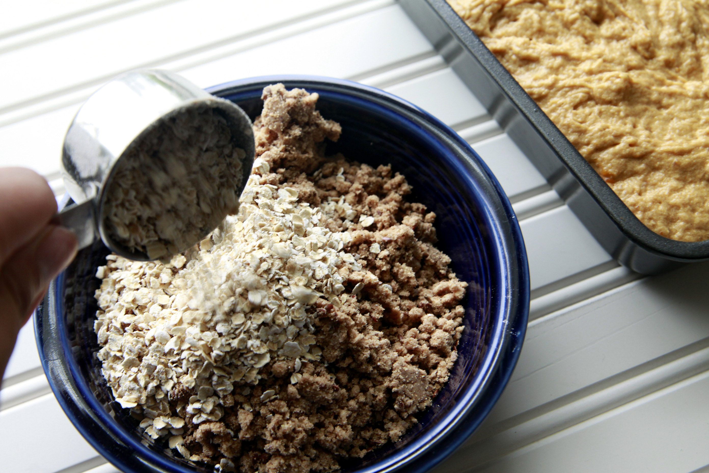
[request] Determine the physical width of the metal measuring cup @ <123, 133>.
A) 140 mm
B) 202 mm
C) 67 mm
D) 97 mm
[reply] C
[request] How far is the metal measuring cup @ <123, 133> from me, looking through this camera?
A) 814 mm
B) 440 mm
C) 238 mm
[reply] C
